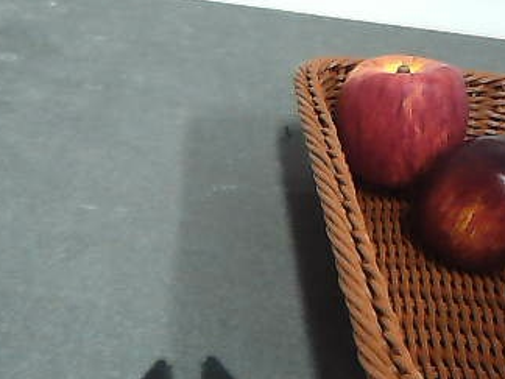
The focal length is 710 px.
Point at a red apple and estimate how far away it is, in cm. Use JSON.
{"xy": [402, 103], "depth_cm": 36.0}
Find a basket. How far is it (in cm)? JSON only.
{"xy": [444, 334], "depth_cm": 30.3}
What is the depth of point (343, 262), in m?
0.256
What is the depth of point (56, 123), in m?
0.448
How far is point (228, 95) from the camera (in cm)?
51.5
